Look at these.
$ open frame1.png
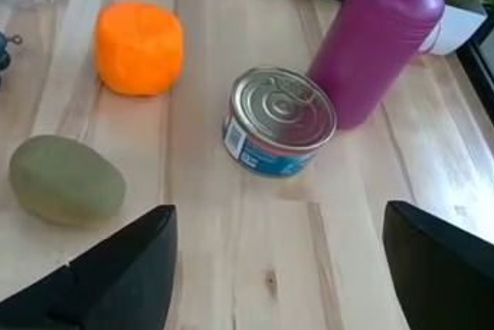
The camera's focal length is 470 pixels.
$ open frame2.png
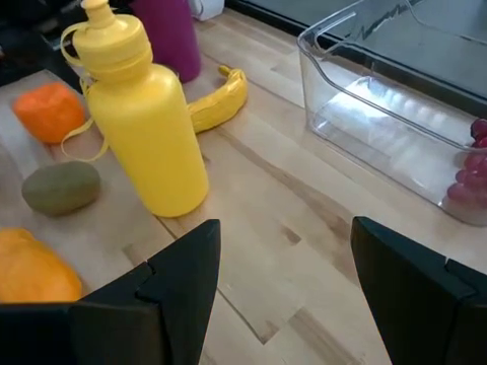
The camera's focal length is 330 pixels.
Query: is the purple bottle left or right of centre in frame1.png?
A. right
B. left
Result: A
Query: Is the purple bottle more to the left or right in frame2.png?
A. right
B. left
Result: B
